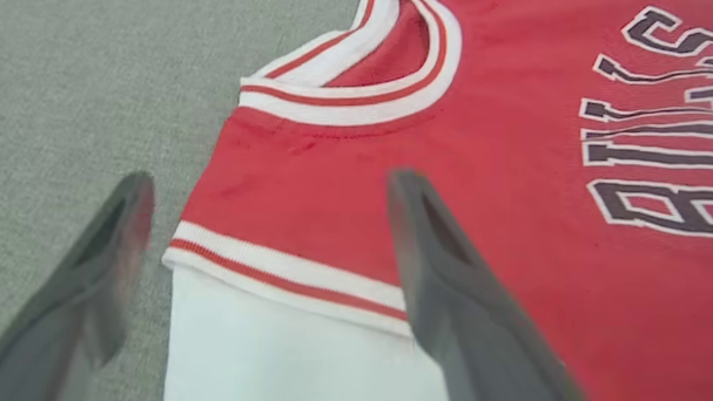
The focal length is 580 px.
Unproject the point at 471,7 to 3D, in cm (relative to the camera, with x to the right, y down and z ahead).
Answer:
(5.9, -10.1, 30.3)

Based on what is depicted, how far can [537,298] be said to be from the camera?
0.652ft

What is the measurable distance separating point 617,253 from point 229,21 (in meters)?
0.201

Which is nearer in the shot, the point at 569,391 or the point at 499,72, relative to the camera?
the point at 569,391

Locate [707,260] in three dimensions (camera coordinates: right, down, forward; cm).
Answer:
(11.3, 1.9, 20.5)

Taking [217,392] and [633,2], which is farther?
[633,2]

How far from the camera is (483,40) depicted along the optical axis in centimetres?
28.7

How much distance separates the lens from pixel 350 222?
211 millimetres

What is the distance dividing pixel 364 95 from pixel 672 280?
12.6 cm

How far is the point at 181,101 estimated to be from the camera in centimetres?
23.8

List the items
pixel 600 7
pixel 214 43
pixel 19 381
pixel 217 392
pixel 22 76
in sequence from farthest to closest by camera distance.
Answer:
pixel 600 7, pixel 214 43, pixel 22 76, pixel 217 392, pixel 19 381

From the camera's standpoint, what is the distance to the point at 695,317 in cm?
19.5

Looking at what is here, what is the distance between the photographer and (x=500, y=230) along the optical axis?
0.216 meters

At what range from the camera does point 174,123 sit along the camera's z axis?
0.752 ft

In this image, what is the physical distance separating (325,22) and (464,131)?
3.93 inches

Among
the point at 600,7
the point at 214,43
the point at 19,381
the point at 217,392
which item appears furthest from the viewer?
the point at 600,7

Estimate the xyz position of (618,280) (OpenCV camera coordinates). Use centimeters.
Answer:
(8.4, 2.6, 20.3)

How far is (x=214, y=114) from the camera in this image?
23.7cm

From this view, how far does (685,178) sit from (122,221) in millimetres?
212

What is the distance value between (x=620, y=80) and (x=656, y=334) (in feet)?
0.443

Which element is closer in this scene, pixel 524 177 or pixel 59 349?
pixel 59 349

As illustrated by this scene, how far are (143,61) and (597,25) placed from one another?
0.728 ft

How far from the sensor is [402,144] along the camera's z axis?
23.7 centimetres
